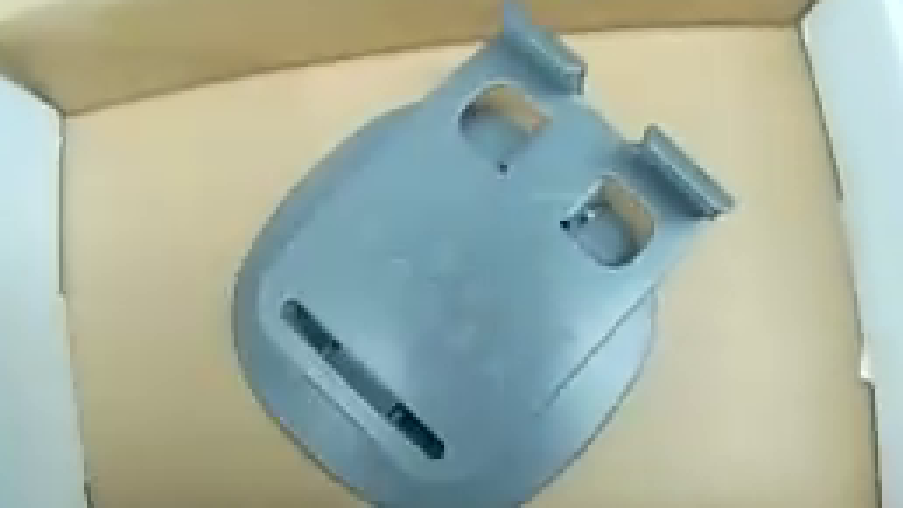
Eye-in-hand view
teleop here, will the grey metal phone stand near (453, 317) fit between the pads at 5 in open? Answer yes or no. yes
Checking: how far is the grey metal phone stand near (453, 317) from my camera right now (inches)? Roughly 6.0 in.
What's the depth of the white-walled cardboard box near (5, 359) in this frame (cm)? That's 12.5 cm.
